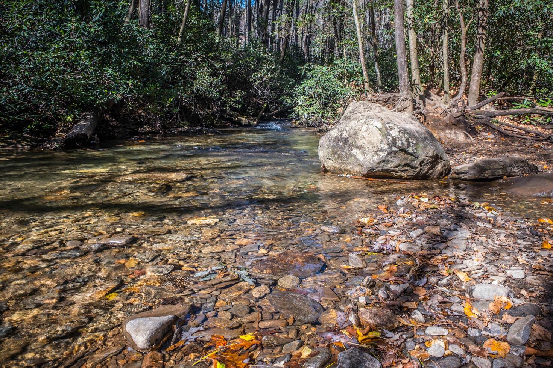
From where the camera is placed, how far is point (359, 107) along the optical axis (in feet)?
21.0

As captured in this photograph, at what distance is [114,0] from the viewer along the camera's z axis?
9352mm

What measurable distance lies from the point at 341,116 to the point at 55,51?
8619 millimetres

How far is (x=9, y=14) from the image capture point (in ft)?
22.8

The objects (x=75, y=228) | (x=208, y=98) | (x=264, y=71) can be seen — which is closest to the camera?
(x=75, y=228)

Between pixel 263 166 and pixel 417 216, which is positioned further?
pixel 263 166

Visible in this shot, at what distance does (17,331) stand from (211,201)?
8.61ft

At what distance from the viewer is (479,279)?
2.24 m

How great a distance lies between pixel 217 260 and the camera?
265 centimetres

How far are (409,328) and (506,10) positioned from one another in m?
11.7

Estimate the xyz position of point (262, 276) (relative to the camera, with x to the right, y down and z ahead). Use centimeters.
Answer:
(-11, 71, 241)

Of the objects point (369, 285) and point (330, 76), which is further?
point (330, 76)

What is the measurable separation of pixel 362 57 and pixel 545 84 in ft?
20.3

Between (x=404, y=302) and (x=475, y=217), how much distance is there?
1934 millimetres

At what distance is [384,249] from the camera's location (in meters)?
2.82

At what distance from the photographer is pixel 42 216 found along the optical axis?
3.54m

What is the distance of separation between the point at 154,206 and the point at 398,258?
2904mm

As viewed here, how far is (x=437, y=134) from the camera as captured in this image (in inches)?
356

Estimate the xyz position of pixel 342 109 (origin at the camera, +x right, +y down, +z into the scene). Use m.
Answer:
(2.46, -2.75, 11.70)

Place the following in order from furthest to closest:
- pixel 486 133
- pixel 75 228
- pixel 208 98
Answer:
1. pixel 208 98
2. pixel 486 133
3. pixel 75 228

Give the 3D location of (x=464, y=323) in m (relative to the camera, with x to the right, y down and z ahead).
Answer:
(1.09, 0.81, 1.84)

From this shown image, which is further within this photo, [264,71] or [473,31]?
[264,71]

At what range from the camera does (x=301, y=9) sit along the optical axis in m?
37.0
